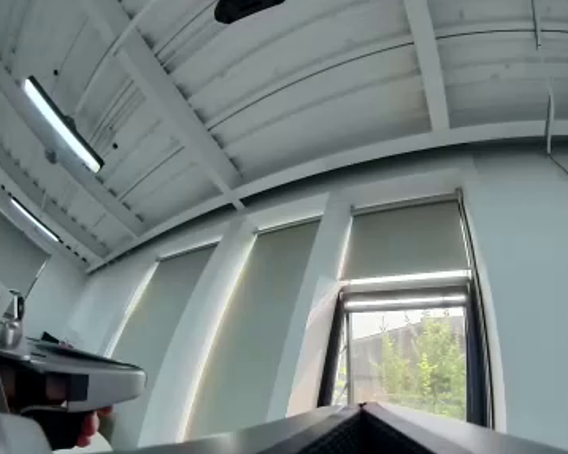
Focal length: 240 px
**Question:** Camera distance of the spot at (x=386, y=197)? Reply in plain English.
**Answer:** The spot at (x=386, y=197) sits 60.1 in from the camera.

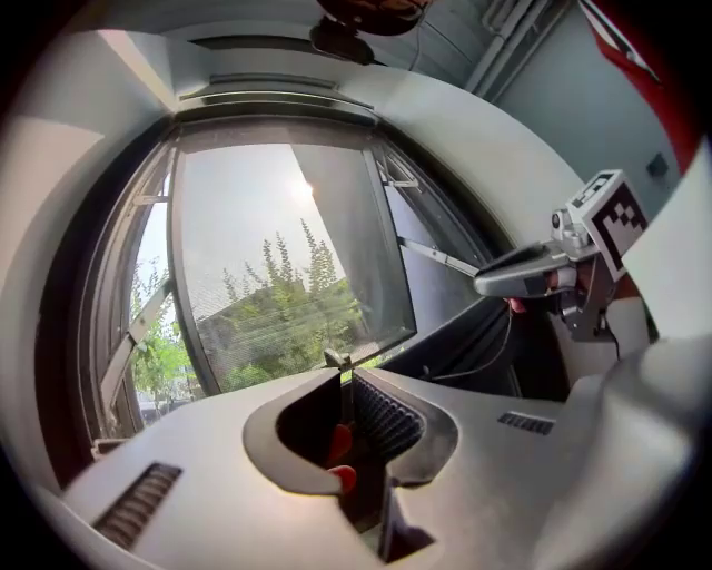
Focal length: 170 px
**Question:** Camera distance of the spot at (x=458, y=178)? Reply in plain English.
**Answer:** The spot at (x=458, y=178) sits 14.9 in from the camera.

